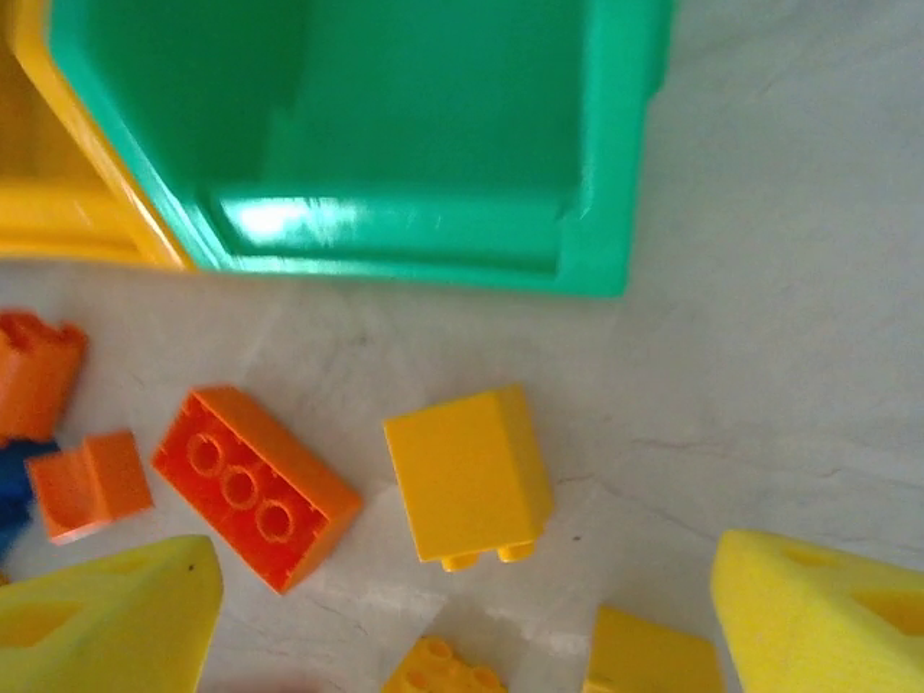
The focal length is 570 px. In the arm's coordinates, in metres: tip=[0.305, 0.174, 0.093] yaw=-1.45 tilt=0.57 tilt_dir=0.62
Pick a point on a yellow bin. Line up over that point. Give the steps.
Yellow bin: at (72, 202)
Where the gripper would land: (521, 499)
Gap right in the picture ≈ -0.125 m
Gap up in the picture ≈ 0.081 m
Picture right, in the arm's axes = (cos(yaw), sin(yaw)) = (cos(-1.45), sin(-1.45)) = (0.121, -0.993)
Picture up, in the arm's axes = (-sin(yaw), cos(yaw)) = (0.993, 0.121)
Move = gap right * picture right + gap up * picture up = -0.125 * (0.121, -0.993) + 0.081 * (0.993, 0.121) = (0.065, 0.134) m
New position = tip + move = (0.305, 0.174) + (0.065, 0.134) = (0.370, 0.308) m
Length of the move = sqrt(0.065^2 + 0.134^2) = 0.149 m
Already lined up (within 0.02 m)? 0.149 >= 0.02, so no
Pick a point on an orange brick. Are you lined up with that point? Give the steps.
Orange brick: at (88, 487)
Where the gripper would land: (521, 499)
Gap right in the picture ≈ -0.163 m
Gap up in the picture ≈ -0.009 m (as if seen from straight overhead; perspective puts the point's pixel above the landing spot)
Picture right, in the arm's axes = (cos(yaw), sin(yaw)) = (cos(-1.45), sin(-1.45)) = (0.121, -0.993)
Picture up, in the arm's axes = (-sin(yaw), cos(yaw)) = (0.993, 0.121)
Move = gap right * picture right + gap up * picture up = -0.163 * (0.121, -0.993) + (-0.009) * (0.993, 0.121) = (-0.029, 0.161) m
New position = tip + move = (0.305, 0.174) + (-0.029, 0.161) = (0.276, 0.335) m
Length of the move = sqrt((-0.029)^2 + 0.161^2) = 0.164 m
Lined up (within 0.02 m)? 0.164 >= 0.02, so no
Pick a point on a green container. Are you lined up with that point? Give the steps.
Green container: at (435, 140)
Where the gripper would land: (521, 499)
Gap right in the picture ≈ -0.029 m
Gap up in the picture ≈ 0.101 m
Picture right, in the arm's axes = (cos(yaw), sin(yaw)) = (cos(-1.45), sin(-1.45)) = (0.121, -0.993)
Picture up, in the arm's axes = (-sin(yaw), cos(yaw)) = (0.993, 0.121)
Move = gap right * picture right + gap up * picture up = -0.029 * (0.121, -0.993) + 0.101 * (0.993, 0.121) = (0.097, 0.041) m
New position = tip + move = (0.305, 0.174) + (0.097, 0.041) = (0.402, 0.215) m
Length of the move = sqrt(0.097^2 + 0.041^2) = 0.105 m
Lined up (within 0.02 m)? 0.105 >= 0.02, so no
